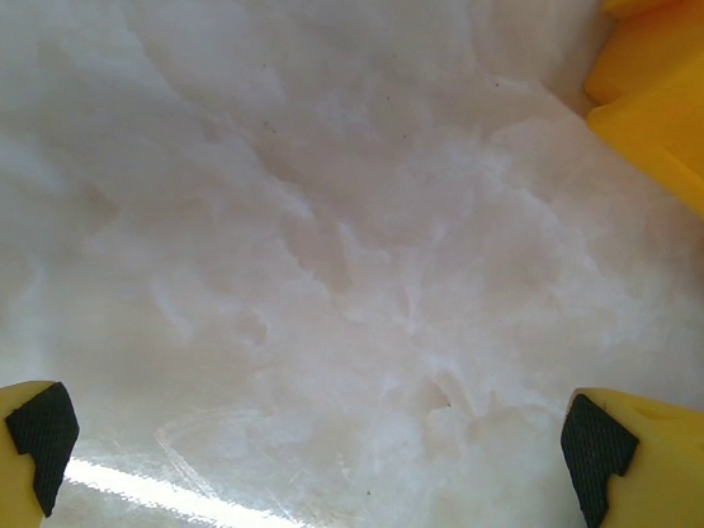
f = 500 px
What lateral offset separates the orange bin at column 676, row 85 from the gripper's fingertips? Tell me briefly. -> Something like 9.6 cm to the right.
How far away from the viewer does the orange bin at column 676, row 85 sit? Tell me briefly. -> It's about 13.2 cm away.
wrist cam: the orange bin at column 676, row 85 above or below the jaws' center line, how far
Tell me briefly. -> A correction of 4.8 cm up.
